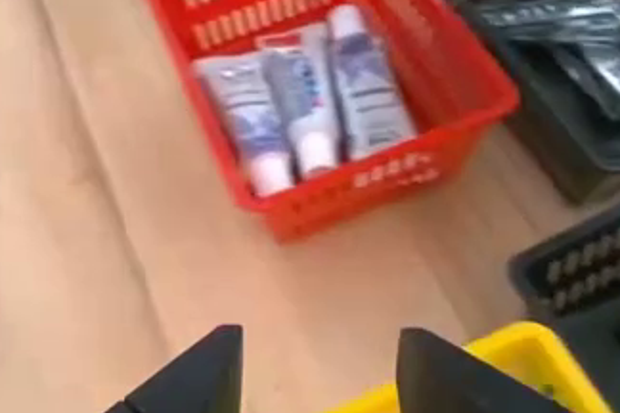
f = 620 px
fingertip-to-red basket @ [316, 86] distance ... 20.9 cm.
